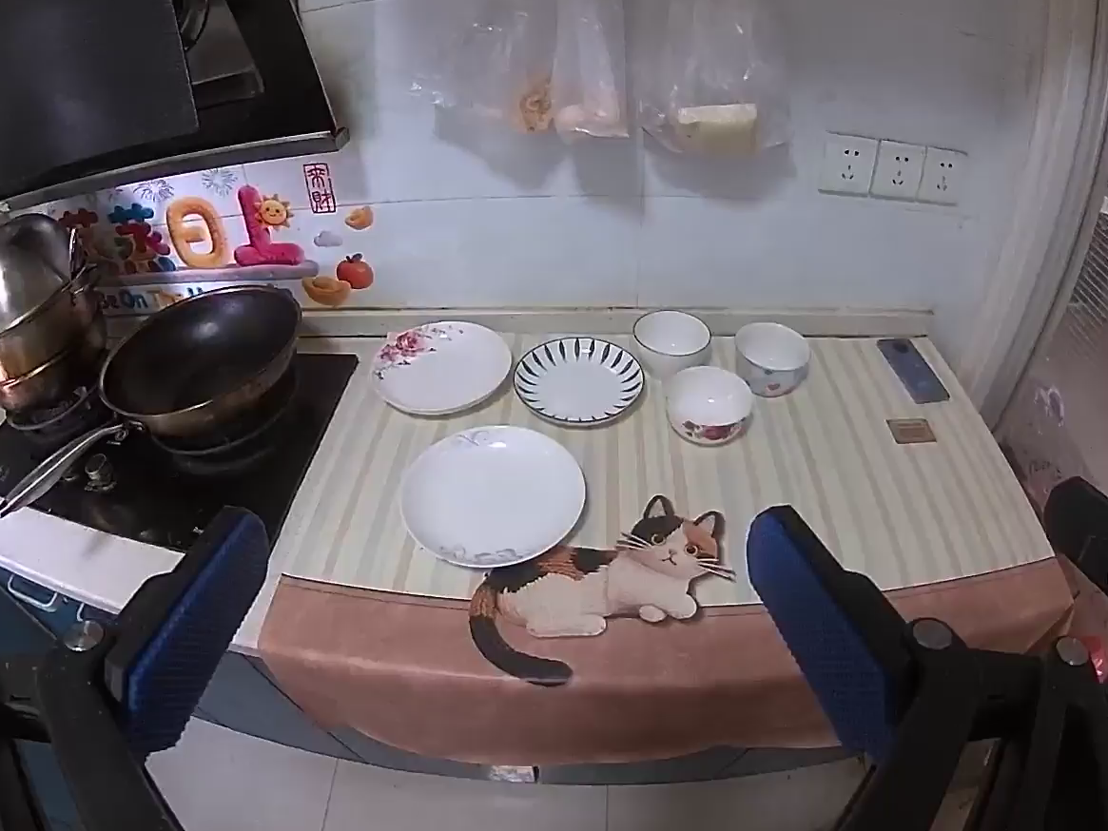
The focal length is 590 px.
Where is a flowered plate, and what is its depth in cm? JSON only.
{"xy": [441, 366], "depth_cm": 89.3}
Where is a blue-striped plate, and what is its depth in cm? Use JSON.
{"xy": [579, 380], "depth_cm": 84.3}
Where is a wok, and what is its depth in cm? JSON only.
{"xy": [204, 369], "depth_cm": 79.7}
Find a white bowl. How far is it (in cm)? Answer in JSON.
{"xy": [672, 342], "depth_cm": 83.3}
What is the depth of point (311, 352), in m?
0.949
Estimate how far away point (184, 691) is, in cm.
7.6
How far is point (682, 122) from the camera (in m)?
0.642
